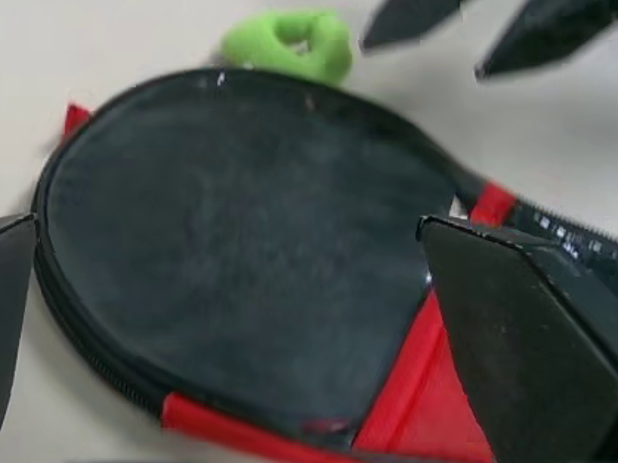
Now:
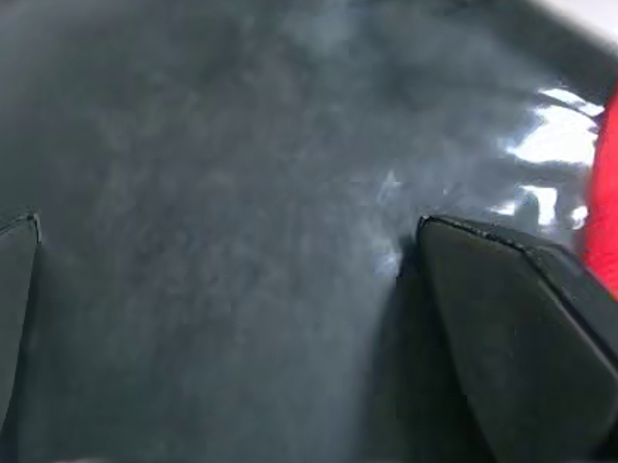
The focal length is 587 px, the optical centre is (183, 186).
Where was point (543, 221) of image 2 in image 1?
hidden
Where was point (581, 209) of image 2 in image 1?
hidden
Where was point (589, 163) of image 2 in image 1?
hidden
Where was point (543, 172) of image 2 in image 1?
hidden
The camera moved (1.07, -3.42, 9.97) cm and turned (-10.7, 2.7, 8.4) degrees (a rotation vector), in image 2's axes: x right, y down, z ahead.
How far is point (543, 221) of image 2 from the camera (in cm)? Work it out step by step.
Match in image 1: hidden, so can't triangulate
Depth: about 10.8 cm
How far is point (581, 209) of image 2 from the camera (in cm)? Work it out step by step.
Match in image 1: hidden, so can't triangulate
Depth: about 10.9 cm
